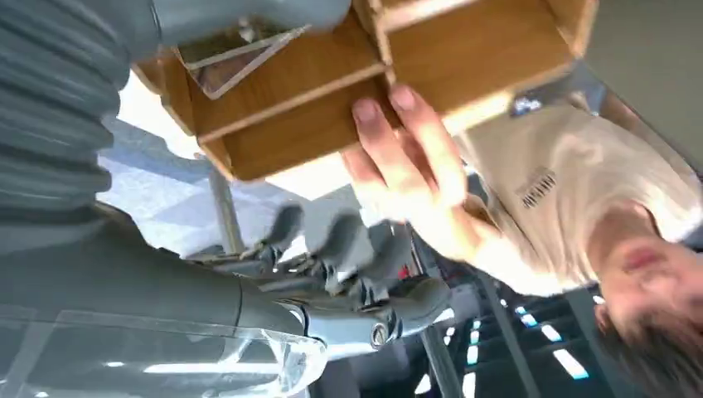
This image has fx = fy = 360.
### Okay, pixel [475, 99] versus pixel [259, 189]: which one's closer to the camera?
pixel [475, 99]

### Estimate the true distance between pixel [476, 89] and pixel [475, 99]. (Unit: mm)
6 millimetres

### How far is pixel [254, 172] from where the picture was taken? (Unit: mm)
222 millimetres

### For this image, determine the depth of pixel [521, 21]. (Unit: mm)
216 millimetres

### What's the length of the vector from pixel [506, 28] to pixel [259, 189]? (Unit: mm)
2211 millimetres

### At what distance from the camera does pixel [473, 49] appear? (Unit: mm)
218 millimetres

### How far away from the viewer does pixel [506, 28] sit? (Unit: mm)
217 millimetres

